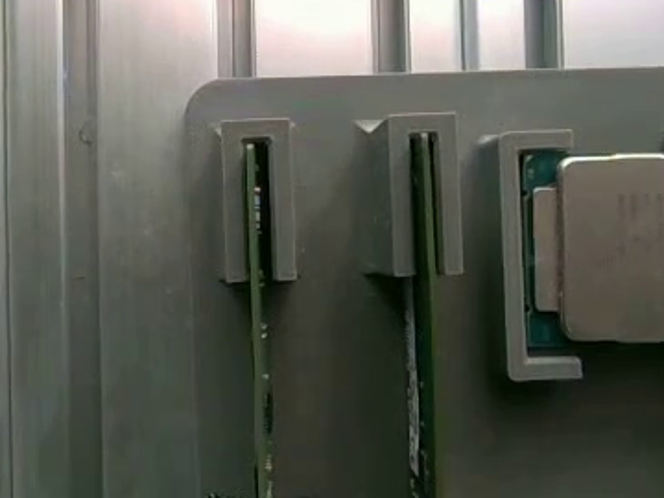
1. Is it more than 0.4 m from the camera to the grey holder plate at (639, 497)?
No
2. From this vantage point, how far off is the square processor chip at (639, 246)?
Close to 18 cm.
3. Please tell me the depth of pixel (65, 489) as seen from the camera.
It's roughly 18 cm from the lens.
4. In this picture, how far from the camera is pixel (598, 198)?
18 cm or so.
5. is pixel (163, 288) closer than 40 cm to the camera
Yes
